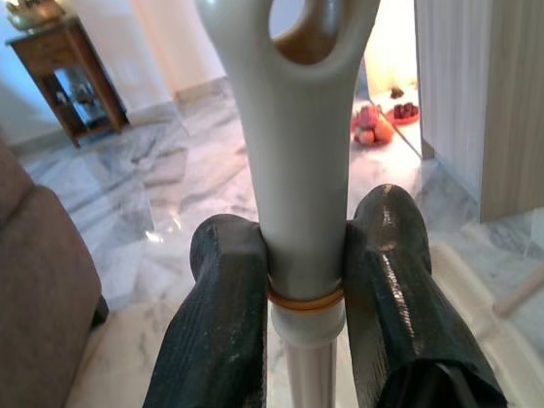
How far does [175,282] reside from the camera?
1.247 meters

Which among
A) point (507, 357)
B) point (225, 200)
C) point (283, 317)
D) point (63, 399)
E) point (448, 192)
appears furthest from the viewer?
point (225, 200)

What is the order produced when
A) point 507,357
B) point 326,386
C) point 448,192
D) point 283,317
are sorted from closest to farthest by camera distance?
1. point 283,317
2. point 326,386
3. point 507,357
4. point 448,192

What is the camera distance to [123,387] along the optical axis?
97.2 centimetres

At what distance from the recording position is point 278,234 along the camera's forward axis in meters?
0.087

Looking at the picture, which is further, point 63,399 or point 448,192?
point 448,192

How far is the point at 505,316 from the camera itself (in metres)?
0.468

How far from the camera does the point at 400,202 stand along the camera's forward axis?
11.1 centimetres

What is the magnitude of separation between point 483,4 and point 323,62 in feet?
3.136

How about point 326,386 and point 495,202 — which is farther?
point 495,202

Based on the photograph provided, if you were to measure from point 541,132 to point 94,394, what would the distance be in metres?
1.271

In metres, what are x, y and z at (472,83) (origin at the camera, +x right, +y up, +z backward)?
(0.478, 0.288, -0.939)

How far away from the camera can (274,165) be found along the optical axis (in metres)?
0.077

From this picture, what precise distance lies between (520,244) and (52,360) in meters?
1.159

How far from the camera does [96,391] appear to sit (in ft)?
3.227

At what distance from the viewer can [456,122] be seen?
1085 millimetres

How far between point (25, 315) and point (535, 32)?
1222mm

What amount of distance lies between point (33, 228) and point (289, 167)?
3.283 ft

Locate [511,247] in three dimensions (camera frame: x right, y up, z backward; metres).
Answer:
(0.612, -0.111, -0.996)

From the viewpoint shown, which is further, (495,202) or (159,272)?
(159,272)

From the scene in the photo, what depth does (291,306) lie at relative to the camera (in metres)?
0.099

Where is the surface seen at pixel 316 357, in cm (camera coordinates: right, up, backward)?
(1.4, -4.7, -11.9)

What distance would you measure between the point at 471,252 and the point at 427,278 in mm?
1076
